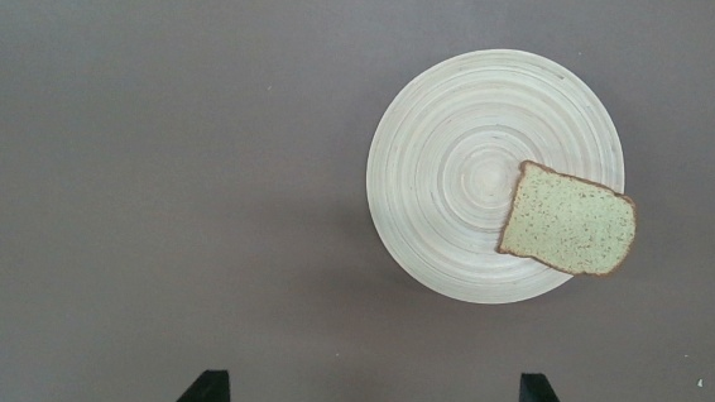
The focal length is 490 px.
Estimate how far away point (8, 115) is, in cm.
62.0
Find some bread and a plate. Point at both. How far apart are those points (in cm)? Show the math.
Bread: pixel (574, 224), depth: about 55.8 cm
Plate: pixel (486, 110), depth: about 57.2 cm
Offset in the image plane: about 16.4 cm
Depth offset = 57.2 - 55.8 = 1.4 cm
Straight-line distance = sqrt(offset in the image plane^2 + depth offset^2) = sqrt(16.4^2 + 1.4^2) = 16.5 cm
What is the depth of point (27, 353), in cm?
68.1
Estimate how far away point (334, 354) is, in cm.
65.7
